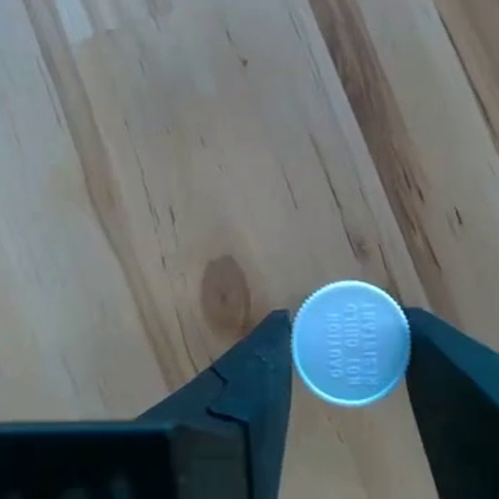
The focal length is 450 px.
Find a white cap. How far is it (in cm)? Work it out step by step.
Pixel: (351, 347)
Endpoints: (350, 282), (350, 405)
Size in the image = 405 - 282 = 123 px
Physical size ≈ 2.6 cm
Depth = focal length * physical size / size in the image = 450 * 2.6 / 123 = 9.5 cm
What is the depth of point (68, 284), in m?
0.153
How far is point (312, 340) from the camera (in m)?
0.098
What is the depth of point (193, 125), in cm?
15.8
